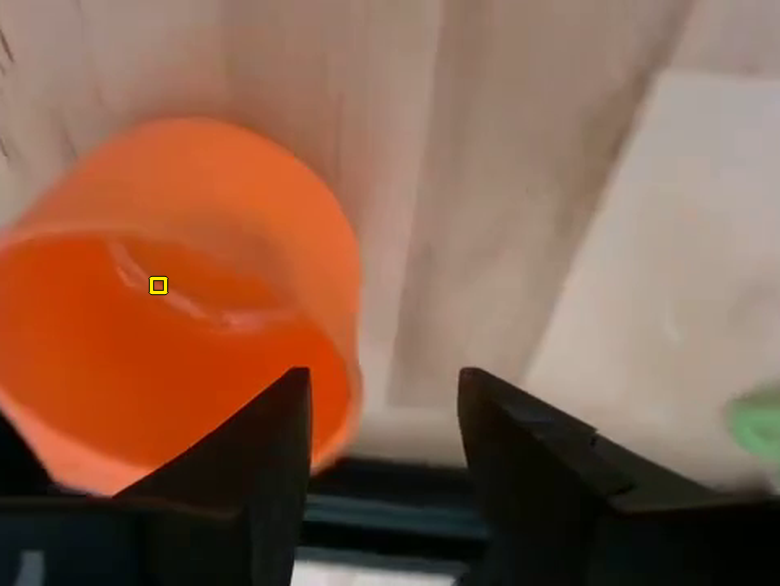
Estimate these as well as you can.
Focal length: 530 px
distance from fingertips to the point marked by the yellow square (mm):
82
